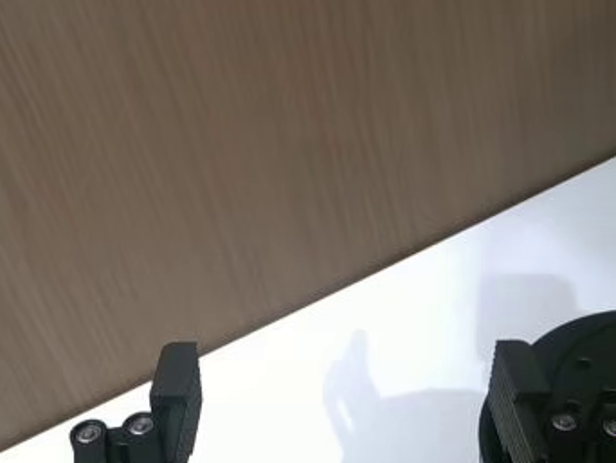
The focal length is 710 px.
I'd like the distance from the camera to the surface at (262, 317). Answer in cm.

43.4

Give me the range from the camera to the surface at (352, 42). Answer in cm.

39.2

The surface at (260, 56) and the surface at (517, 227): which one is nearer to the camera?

surface at (260, 56)

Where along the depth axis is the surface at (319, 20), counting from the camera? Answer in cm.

38.0

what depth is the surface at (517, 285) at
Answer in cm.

40.7

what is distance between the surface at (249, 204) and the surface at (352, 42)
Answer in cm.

10.7

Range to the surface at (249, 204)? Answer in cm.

40.3

